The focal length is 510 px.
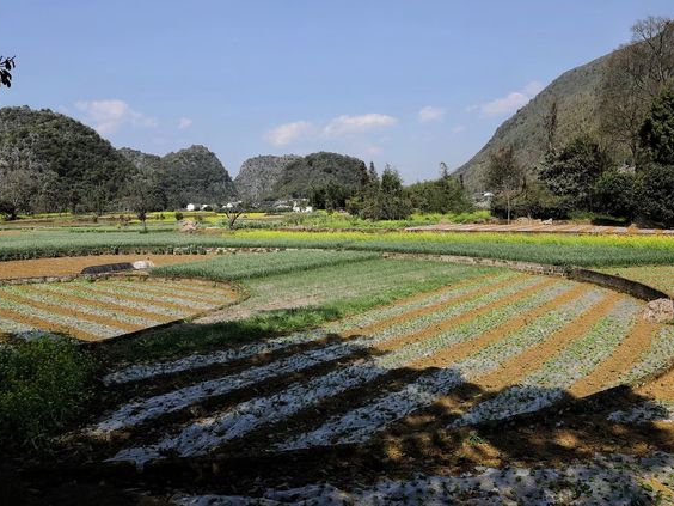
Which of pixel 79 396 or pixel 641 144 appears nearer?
pixel 79 396

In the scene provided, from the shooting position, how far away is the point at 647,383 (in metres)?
10.7

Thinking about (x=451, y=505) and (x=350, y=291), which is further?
(x=350, y=291)

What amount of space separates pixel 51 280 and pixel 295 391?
2247 centimetres

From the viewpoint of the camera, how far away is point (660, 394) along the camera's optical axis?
10.2m

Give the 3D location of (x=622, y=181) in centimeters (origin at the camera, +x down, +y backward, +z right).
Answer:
(-702, -5028, 2793)

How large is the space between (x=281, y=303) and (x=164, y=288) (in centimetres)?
808

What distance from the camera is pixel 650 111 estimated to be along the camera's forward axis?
2021 inches

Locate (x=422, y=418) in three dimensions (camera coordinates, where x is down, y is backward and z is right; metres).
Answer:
(3.08, -9.48, 1.59)

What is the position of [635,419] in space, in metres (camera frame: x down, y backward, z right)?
(2.89, -8.91, 5.18)

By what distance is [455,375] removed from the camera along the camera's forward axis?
11.9m

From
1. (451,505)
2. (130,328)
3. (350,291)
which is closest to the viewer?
(451,505)

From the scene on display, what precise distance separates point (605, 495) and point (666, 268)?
27490 mm

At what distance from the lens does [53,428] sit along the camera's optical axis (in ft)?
28.5

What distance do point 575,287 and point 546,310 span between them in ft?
20.0

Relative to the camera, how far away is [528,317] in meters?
18.0

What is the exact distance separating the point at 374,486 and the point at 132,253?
43.5m

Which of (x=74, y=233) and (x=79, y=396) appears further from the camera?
(x=74, y=233)

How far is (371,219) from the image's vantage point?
260 ft

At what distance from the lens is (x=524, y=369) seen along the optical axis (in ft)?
40.8

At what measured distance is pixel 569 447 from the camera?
25.3ft

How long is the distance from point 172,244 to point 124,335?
32.0m

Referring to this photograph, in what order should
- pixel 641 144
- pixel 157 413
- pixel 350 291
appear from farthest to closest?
pixel 641 144 → pixel 350 291 → pixel 157 413
